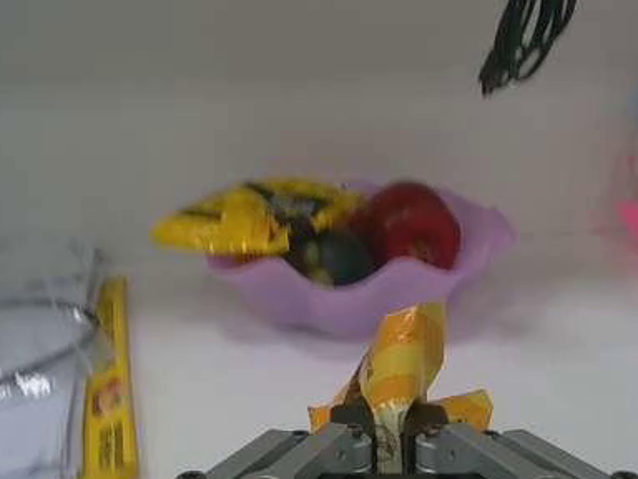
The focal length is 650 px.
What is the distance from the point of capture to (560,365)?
357 millimetres

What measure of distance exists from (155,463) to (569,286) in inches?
12.44

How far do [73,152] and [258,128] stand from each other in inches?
5.69

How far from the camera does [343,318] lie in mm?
372

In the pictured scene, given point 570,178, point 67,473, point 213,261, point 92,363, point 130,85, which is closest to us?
point 67,473

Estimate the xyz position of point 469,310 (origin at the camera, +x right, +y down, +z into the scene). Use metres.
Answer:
(0.101, 0.048, 0.432)

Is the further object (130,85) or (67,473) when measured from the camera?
(130,85)

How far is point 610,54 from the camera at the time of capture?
0.533 m

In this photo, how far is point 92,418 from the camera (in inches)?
12.28

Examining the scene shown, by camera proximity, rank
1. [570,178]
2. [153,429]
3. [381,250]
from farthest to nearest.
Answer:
[570,178] → [381,250] → [153,429]

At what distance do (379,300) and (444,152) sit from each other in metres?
0.225

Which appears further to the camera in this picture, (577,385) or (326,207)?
(326,207)

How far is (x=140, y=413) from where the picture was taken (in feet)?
1.077

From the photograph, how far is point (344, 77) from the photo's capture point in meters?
0.520

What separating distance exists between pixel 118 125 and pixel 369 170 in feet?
0.663

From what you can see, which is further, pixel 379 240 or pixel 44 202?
pixel 44 202

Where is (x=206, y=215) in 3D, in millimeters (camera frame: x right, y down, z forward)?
(-67, -14, 398)

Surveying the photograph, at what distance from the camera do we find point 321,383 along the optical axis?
0.351 meters

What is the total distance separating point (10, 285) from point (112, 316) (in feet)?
0.238

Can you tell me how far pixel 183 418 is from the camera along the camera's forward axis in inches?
12.68

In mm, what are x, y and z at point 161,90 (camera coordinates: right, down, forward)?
(-120, -114, 511)

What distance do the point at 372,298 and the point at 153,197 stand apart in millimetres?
250

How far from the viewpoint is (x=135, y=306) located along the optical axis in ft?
1.508
